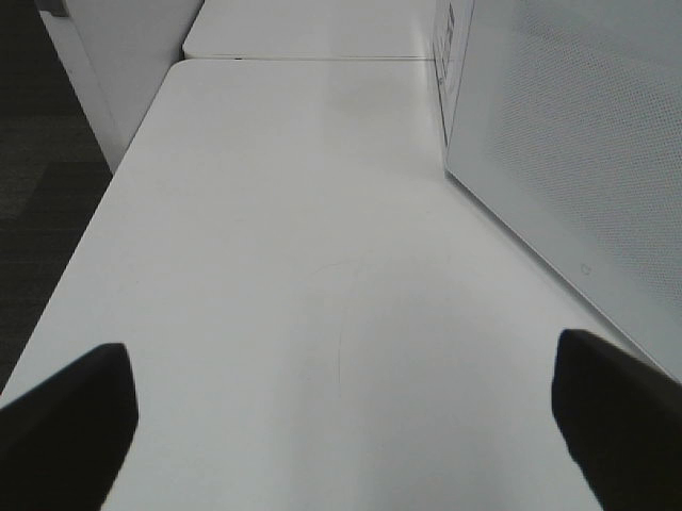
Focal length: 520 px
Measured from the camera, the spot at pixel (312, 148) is 579 mm away.
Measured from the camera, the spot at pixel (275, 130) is 603 mm away.
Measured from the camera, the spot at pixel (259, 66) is 696 mm away.
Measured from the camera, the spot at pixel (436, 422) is 366 mm away.
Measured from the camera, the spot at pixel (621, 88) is 323 mm away.
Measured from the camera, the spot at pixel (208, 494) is 339 mm away.
